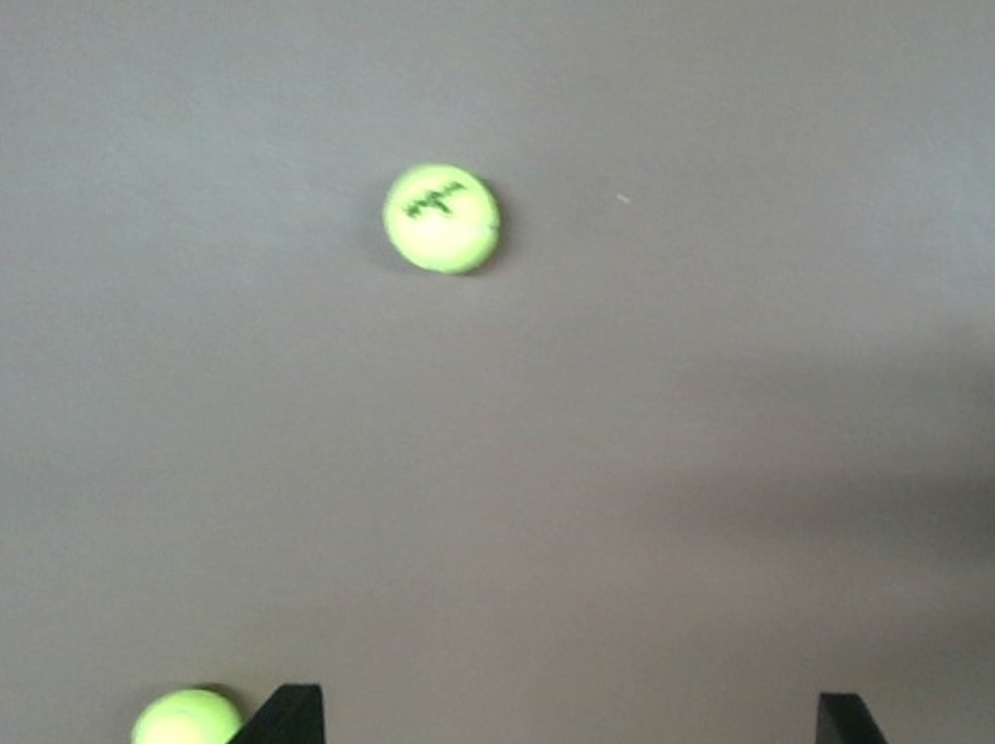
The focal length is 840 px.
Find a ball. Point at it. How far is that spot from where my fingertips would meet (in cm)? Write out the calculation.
Where the fingertips would meet: at (571, 739), depth ≈ 16.4 cm
Ball: at (437, 210), depth ≈ 51.5 cm
Ahead = object depth - fingertip depth = 51.5 - 16.4 = 35.1 cm
Right of the fingertips ≈ -10.5 cm
Down from the fingertips ≈ -19.4 cm
Straight-line distance = sqrt(ahead^2 + right^2 + down^2) = sqrt(35.1^2 + (-10.5)^2 + (-19.4)^2) = 41.5 cm
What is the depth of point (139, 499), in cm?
59.8
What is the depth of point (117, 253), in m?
0.565
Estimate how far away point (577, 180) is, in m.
0.577
